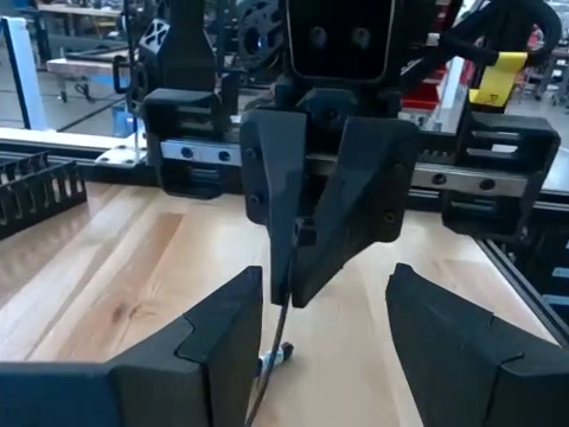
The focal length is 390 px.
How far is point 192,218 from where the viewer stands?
40.7 centimetres

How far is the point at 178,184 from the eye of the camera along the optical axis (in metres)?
0.21

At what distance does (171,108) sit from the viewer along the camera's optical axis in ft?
0.61

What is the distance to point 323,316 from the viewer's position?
28.9 cm

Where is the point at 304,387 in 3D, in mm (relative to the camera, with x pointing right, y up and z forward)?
(12, -105, 230)

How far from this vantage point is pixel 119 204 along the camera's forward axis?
42.3cm

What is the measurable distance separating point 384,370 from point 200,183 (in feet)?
0.54

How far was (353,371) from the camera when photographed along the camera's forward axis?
0.24 metres

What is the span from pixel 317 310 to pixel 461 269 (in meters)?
0.16

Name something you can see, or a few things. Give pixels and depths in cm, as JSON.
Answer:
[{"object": "table", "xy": [328, 356], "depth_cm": 25.3}]

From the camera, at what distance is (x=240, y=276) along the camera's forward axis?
9.6cm

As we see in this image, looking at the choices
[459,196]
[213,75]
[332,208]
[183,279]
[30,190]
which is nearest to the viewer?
[332,208]

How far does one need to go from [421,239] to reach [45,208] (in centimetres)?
38.4

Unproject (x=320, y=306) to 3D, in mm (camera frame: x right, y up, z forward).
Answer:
(28, -72, 298)

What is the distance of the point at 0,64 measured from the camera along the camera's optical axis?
4.10 m

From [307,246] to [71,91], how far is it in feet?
14.90

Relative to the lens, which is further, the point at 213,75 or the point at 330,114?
the point at 213,75

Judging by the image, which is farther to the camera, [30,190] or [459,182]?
[30,190]
